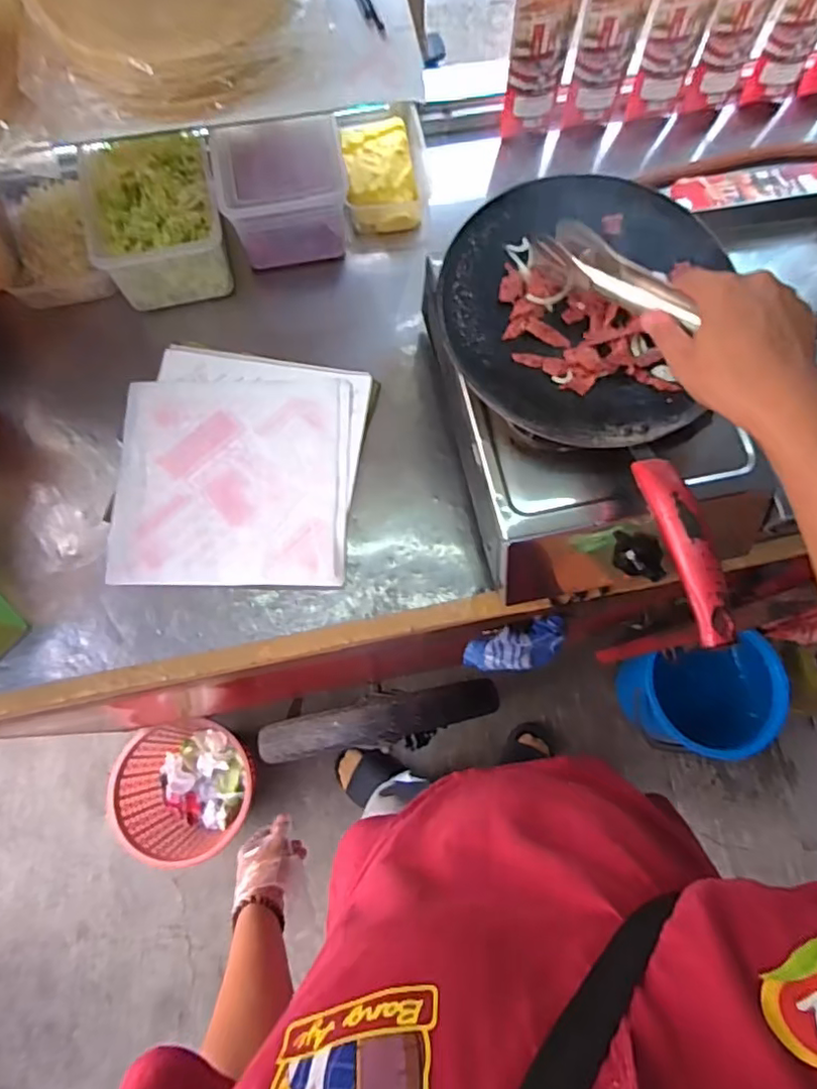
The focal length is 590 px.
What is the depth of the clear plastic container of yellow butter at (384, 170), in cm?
78.7
